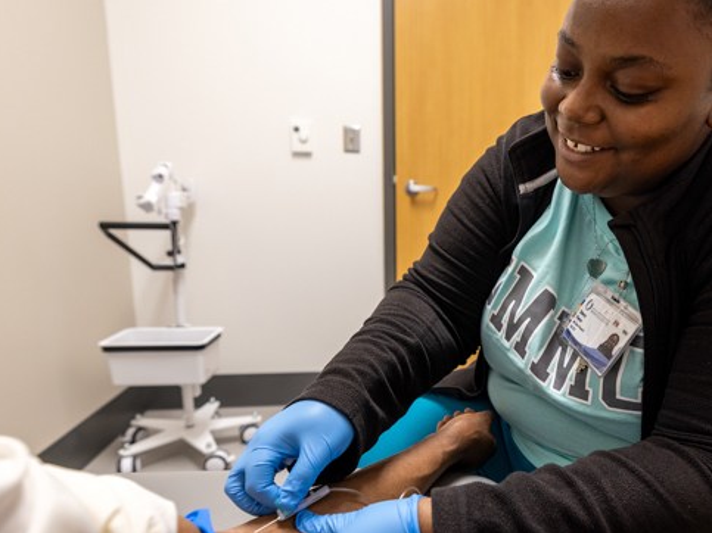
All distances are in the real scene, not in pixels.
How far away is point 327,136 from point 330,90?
0.18m

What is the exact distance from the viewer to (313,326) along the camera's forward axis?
8.32ft

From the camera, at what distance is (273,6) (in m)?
2.33

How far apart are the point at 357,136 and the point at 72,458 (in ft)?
5.38

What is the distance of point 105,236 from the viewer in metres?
2.36

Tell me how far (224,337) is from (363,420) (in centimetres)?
180

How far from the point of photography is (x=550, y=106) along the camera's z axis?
0.80 metres

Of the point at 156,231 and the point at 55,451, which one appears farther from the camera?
the point at 156,231

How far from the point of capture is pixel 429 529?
60cm

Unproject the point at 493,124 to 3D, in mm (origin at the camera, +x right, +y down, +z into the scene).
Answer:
(621, -632, 2464)

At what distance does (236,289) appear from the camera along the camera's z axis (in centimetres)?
250

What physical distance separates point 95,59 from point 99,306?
3.09 ft

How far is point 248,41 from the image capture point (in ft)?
7.72

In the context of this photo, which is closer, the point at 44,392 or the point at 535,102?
the point at 44,392

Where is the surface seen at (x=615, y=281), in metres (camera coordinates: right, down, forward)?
(0.37, 0.02, 0.76)

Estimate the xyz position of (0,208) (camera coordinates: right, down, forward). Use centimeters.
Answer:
(-105, -17, 181)

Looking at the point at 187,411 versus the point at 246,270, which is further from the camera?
the point at 246,270

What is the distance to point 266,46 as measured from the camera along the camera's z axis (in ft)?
7.72

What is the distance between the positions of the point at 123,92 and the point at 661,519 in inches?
95.7

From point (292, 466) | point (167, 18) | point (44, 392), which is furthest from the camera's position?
point (167, 18)

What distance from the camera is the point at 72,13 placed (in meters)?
2.15

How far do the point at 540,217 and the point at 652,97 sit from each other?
0.95 ft

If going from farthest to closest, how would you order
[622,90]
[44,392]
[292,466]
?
[44,392]
[292,466]
[622,90]
